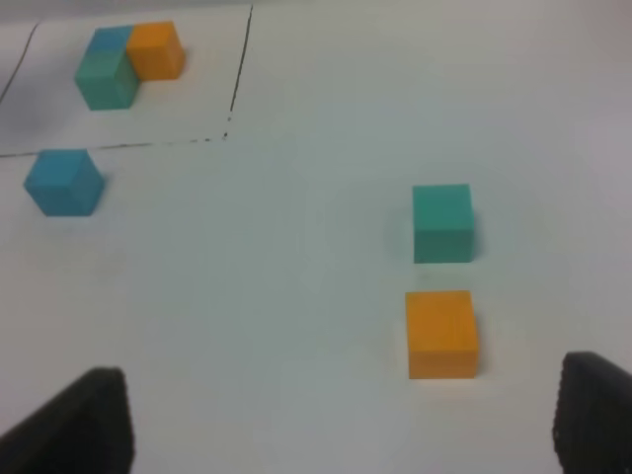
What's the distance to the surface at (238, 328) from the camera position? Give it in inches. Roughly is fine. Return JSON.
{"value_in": 16}
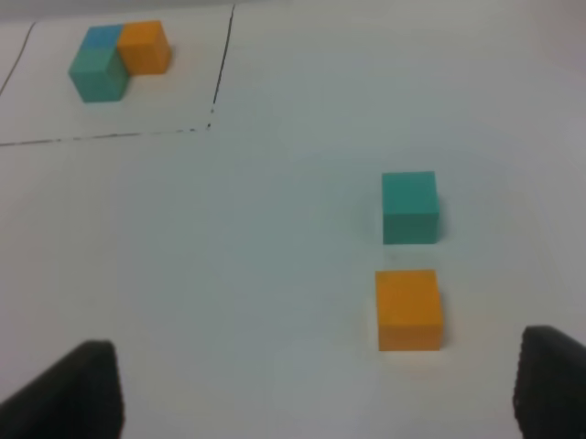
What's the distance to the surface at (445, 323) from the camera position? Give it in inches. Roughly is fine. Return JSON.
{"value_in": 15}
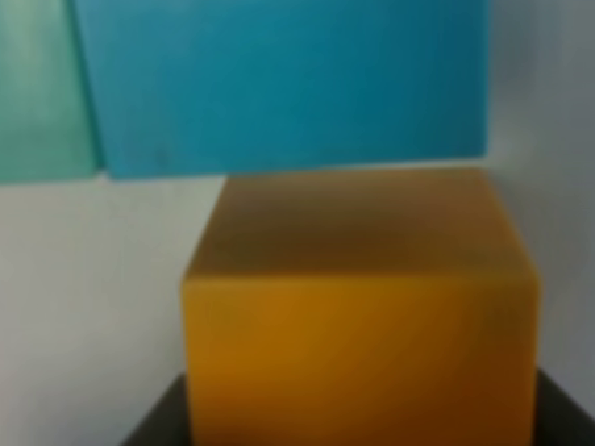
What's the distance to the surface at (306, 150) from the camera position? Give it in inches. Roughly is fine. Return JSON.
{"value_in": 3}
